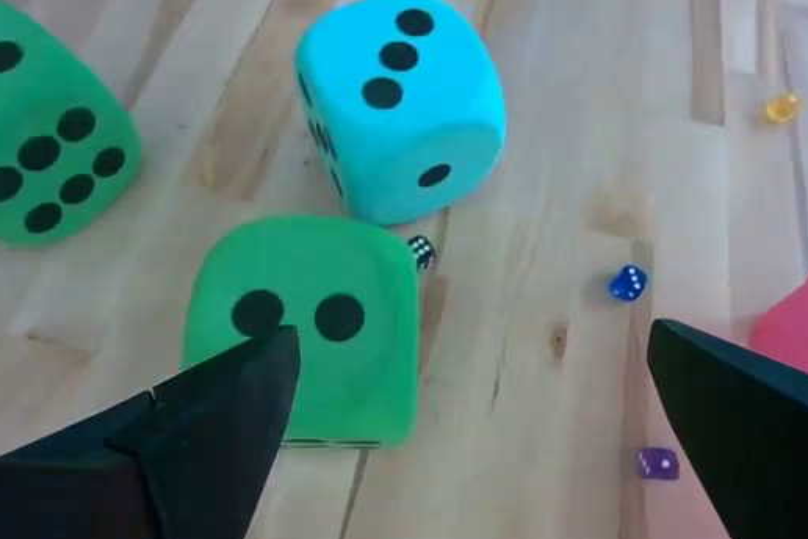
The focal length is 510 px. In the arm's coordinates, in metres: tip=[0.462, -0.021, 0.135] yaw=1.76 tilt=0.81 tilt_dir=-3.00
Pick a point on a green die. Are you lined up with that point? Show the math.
Green die: pixel (39, 140)
Going straight down, the gripper lands at: (446, 439)
Offset right in the picture ~ -0.172 m
Offset up in the picture ~ 0.105 m
Picture right, in the arm's axes = (cos(yaw), sin(yaw)) = (cos(1.76), sin(1.76)) = (-0.188, 0.982)
Picture up, in the arm's axes = (-sin(yaw), cos(yaw)) = (-0.982, -0.188)
Move = offset right * picture right + offset up * picture up = -0.172 * (-0.188, 0.982) + 0.105 * (-0.982, -0.188) = (-0.071, -0.189) m
Goal = tip + move = (0.462, -0.021) + (-0.071, -0.189) = (0.391, -0.210) m
Distance to move = sqrt((-0.071)**2 + (-0.189)**2) = 0.202 m
Lined up (within 0.02 m)? 0.202 >= 0.02, so no
